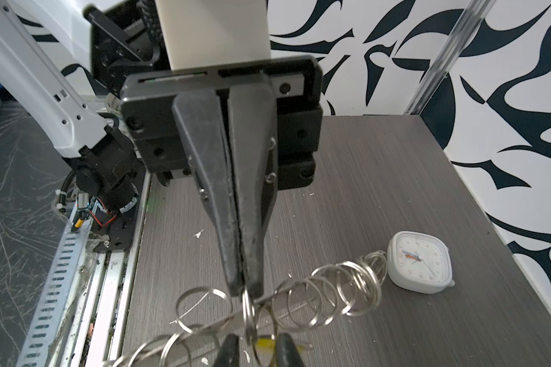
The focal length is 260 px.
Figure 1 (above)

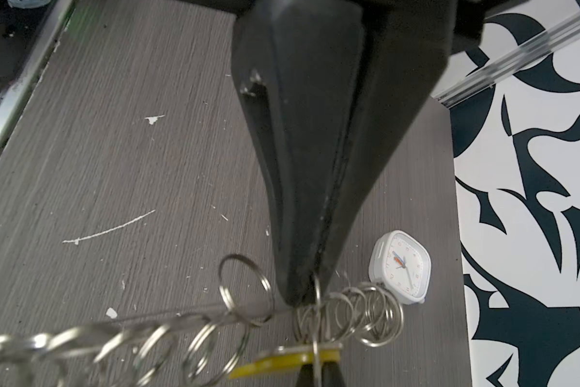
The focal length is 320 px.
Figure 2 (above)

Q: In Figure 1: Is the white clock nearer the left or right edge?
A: right
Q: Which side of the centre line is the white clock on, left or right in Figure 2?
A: right
